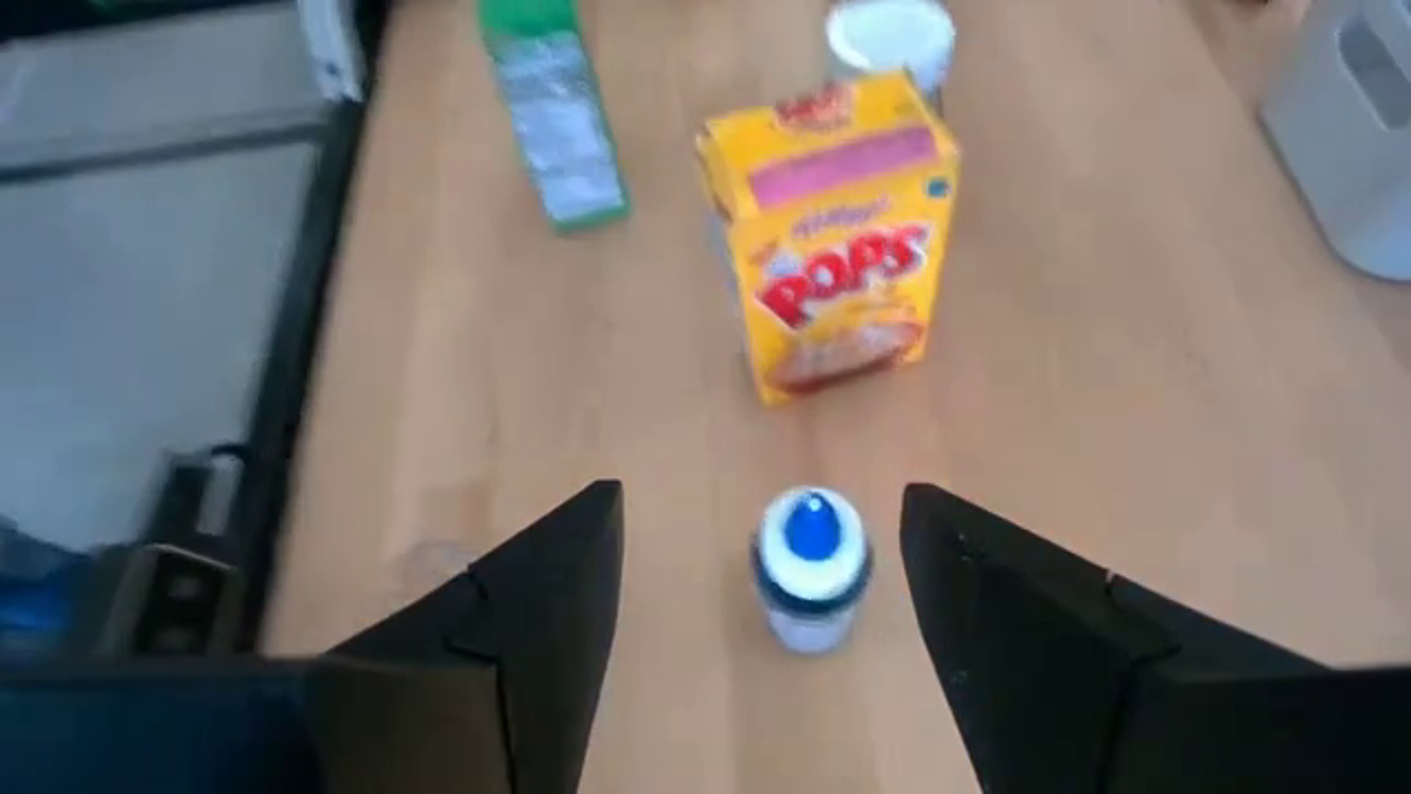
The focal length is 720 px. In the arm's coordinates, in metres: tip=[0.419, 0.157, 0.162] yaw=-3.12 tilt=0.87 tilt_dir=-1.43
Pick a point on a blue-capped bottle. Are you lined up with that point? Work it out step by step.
Blue-capped bottle: pixel (810, 554)
Where the gripper would land if it went straight down: (802, 672)
Offset right in the image ≈ 0.006 m
Offset up in the image ≈ 0.015 m
Image right, in the arm's axes = (cos(yaw), sin(yaw)) = (cos(-3.12), sin(-3.12)) = (-1.000, -0.022)
Image up, in the arm's axes = (-sin(yaw), cos(yaw)) = (0.022, -1.000)
Move = offset right × image right + offset up × image up = 0.006 × (-1.000, -0.022) + 0.015 × (0.022, -1.000) = (-0.006, -0.015) m
New position = tip + move = (0.419, 0.157) + (-0.006, -0.015) = (0.413, 0.142) m
Distance to move = √((-0.006)² + (-0.015)²) = 0.016 m
Lined up (within 0.02 m)? 0.016 < 0.02, so yes
